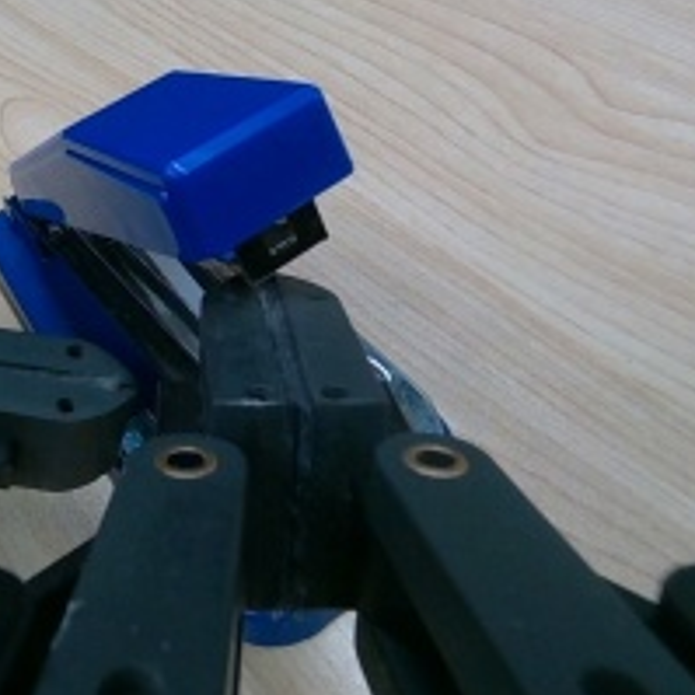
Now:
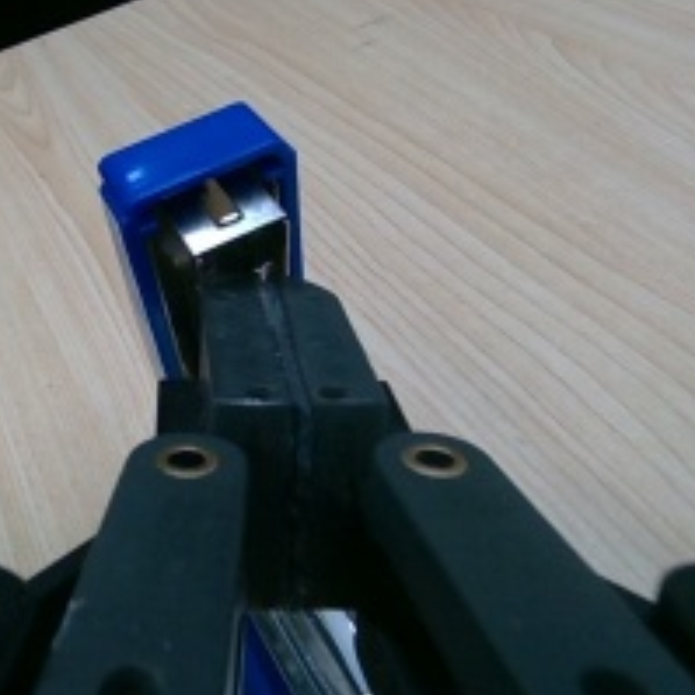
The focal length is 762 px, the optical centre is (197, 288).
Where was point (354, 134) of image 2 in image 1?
out of view
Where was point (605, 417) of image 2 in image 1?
[388, 95]
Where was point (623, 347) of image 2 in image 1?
[405, 43]
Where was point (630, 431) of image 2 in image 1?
[408, 102]
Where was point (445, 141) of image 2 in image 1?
out of view
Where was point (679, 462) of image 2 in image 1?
[448, 117]
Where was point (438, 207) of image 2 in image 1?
out of view
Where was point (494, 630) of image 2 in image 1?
on the gripper
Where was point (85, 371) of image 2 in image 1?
out of view
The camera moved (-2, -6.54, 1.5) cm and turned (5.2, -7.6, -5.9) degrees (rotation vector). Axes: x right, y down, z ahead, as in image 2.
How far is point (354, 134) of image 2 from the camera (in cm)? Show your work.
Same point in image 1: out of view, so can't triangulate
Depth ≈ 33.5 cm
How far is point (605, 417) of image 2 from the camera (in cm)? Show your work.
Same point in image 1: (388, 95)
Lens distortion: small
With the camera's turn undone = (388, 95) rotated by (-5.2, 7.6, 5.9) degrees = (511, 187)
Parallax in y = 187 - 417 = -230 px
Pixels from centre = 187 - 288 = -101 px
Depth = (focal length × move down - pixels from centre × move ahead) / parallax = (762 × (-6.54) - (-101) × 1.5) / (-230) = (-4983.48 - (-151.5)) / (-230) = -4831.98 / (-230) = 21.0 cm
